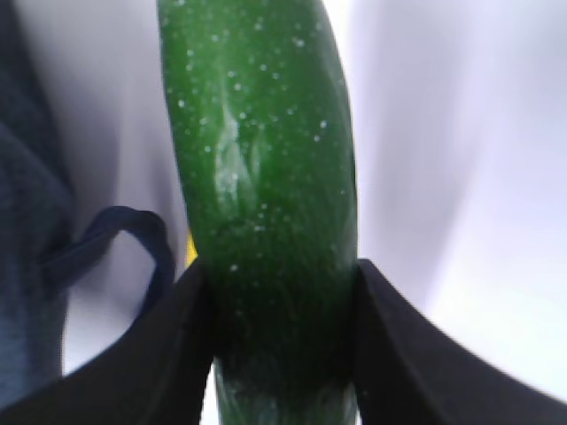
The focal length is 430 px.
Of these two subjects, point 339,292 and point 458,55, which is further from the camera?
point 458,55

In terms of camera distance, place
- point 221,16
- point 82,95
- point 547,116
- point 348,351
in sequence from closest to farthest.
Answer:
1. point 221,16
2. point 348,351
3. point 547,116
4. point 82,95

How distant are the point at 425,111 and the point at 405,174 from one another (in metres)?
0.029

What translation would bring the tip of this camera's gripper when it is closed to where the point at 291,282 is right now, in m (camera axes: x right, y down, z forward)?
(0.002, -0.008, -0.035)

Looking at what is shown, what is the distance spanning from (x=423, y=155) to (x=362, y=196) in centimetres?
3.3

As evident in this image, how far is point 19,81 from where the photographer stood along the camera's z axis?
0.211 meters

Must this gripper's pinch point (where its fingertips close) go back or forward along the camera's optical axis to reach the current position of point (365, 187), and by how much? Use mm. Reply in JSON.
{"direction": "forward", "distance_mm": 84}

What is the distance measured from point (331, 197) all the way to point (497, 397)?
4.2 centimetres

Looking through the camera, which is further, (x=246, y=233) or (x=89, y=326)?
(x=89, y=326)

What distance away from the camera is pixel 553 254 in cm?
19.1

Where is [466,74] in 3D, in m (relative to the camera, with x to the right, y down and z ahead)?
(0.075, -0.050, 0.180)

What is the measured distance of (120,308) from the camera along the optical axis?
10.50 inches

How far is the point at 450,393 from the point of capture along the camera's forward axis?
0.062 m

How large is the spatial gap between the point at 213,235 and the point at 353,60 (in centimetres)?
13.2

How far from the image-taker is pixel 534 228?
0.190 meters

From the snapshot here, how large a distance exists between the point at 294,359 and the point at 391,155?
0.417 ft

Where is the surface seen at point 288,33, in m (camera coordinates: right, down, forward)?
(0.001, -0.029, 0.077)

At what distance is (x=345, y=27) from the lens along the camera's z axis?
0.616 ft

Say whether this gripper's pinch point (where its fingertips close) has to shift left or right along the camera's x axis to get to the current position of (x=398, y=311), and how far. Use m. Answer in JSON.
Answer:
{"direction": "right", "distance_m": 0.024}

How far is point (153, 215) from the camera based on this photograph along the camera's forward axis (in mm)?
241

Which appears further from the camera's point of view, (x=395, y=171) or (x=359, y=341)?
(x=395, y=171)

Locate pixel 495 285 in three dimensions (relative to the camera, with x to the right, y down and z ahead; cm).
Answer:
(9.7, 4.1, 20.1)

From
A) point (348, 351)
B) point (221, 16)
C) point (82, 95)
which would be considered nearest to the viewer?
point (221, 16)

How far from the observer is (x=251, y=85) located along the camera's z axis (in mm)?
77

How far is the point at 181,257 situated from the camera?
0.245 meters

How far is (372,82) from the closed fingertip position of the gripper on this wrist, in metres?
0.110

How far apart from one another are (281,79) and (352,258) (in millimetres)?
42
